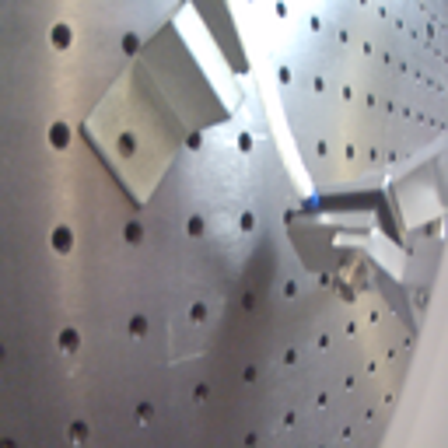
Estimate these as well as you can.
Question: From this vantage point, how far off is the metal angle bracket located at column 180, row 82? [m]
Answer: ~0.114 meters

